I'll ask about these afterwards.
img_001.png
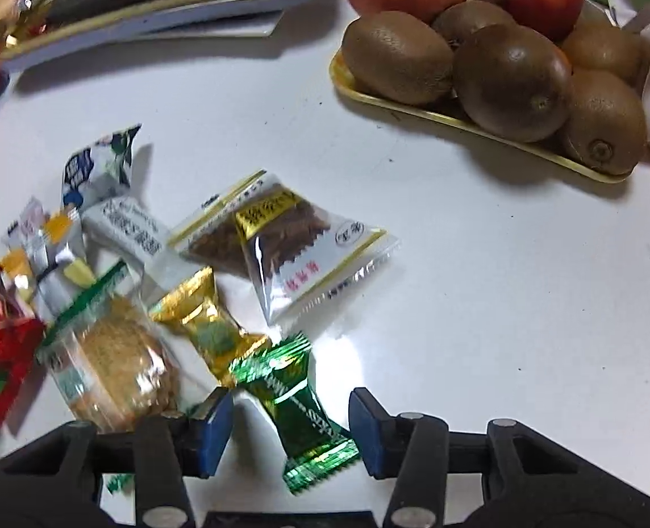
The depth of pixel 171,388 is 16 cm.
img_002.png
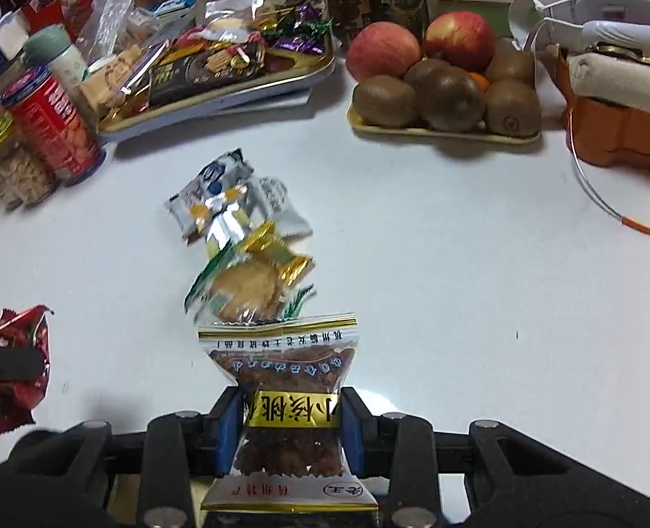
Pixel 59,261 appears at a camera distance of 40 cm.
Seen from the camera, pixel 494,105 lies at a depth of 33 cm.
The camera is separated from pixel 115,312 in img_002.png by 34 cm.
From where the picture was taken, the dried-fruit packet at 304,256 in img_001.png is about 17 cm away.
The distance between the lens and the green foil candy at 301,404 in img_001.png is 16 cm.
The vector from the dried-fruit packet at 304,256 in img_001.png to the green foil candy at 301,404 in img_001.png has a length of 6 cm.
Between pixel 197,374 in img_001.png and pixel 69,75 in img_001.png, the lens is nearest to pixel 197,374 in img_001.png.
